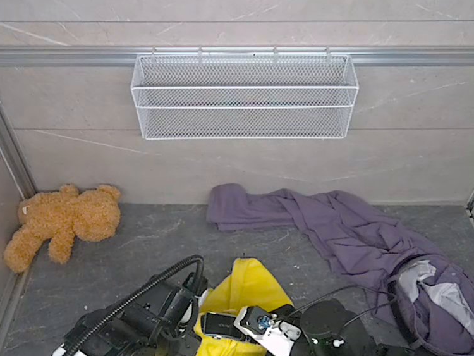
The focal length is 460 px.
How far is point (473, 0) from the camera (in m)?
0.866
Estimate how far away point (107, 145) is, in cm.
111.7
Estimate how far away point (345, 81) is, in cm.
93.7
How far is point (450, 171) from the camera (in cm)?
118.2
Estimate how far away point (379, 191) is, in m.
1.251
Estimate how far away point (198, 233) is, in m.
1.172
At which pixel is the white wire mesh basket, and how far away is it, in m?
(171, 104), 0.953 m
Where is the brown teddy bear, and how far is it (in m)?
(57, 217), 1.076 m
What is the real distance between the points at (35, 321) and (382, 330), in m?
0.756
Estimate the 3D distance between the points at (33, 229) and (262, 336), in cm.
71.5
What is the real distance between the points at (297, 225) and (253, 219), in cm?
11.4
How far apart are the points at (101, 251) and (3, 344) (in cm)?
29.7
